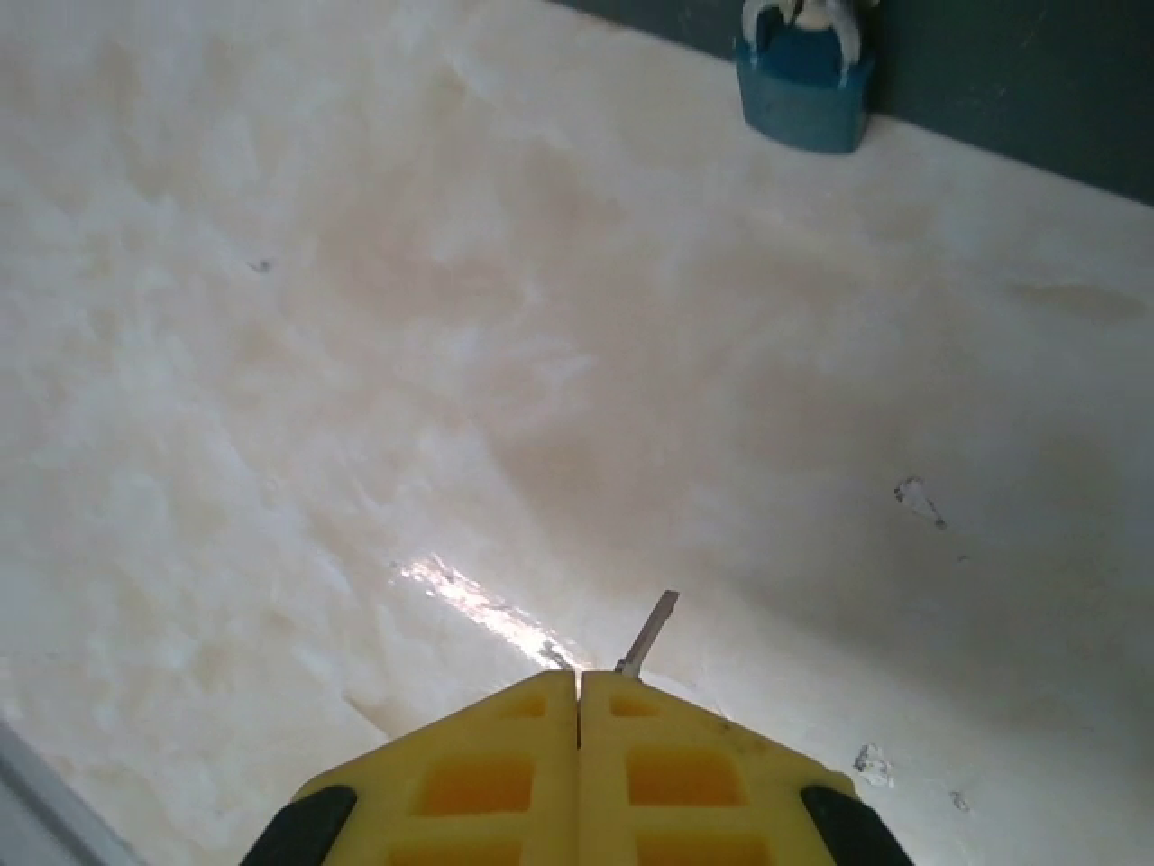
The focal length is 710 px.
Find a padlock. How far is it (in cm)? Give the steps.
Location: (803, 98)
Edge pixels: (737, 59), (864, 108)
Size in the image = √((864 − 737)² + (108 − 59)²) = 136 px
Actual size ≈ 2.6 cm
Distance from the camera = focal length × actual size ÷ size in the image = 710 × 2.6 ÷ 136 = 13.6 cm
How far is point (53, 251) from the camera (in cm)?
23.4
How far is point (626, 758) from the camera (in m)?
0.070
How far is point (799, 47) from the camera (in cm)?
12.4
